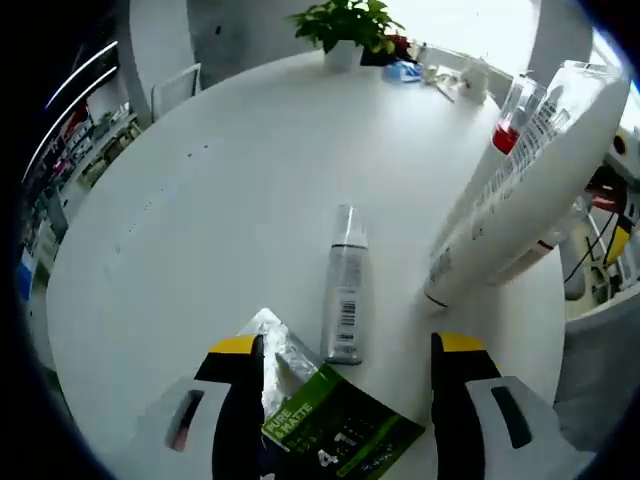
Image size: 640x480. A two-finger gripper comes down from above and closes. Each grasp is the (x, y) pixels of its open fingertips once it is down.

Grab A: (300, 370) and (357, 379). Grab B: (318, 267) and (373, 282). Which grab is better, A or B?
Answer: B

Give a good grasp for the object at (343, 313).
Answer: [[313, 272], [377, 285]]

